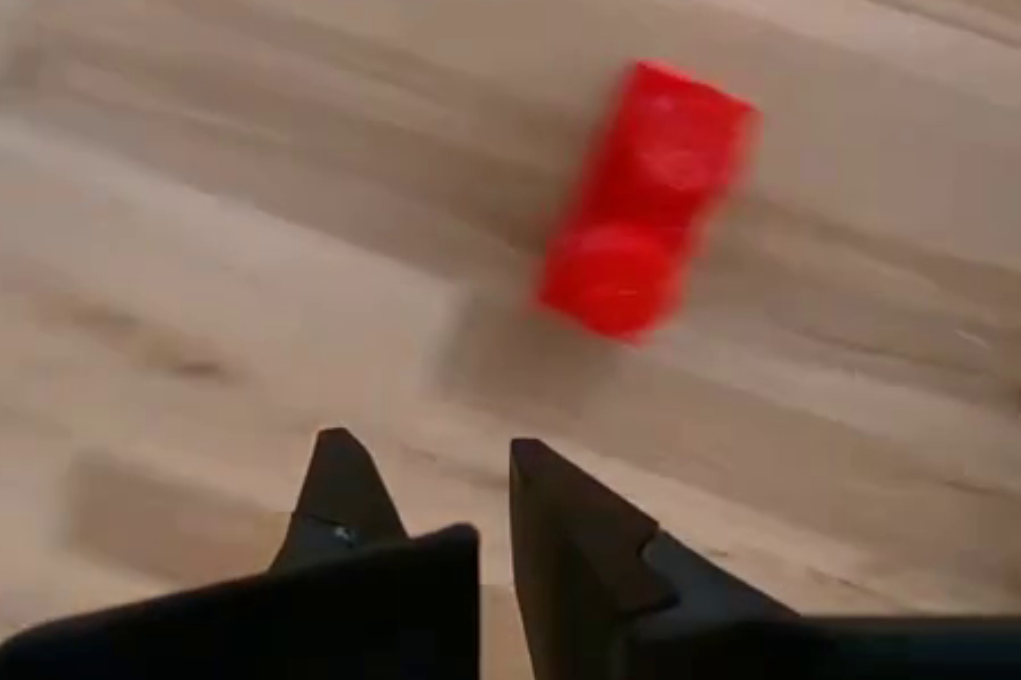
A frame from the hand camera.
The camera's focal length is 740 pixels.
### Could a parallel gripper set to 1 cm close around the red block at (x=646, y=196)?
a) Yes b) No
b) No

### Tell me how far into the scene the red block at (x=646, y=196) sits, measured from the camera.
a) 17 cm b) 9 cm
a) 17 cm

### How long is the red block at (x=646, y=196) from one end to the other?
a) 6 cm b) 9 cm
a) 6 cm

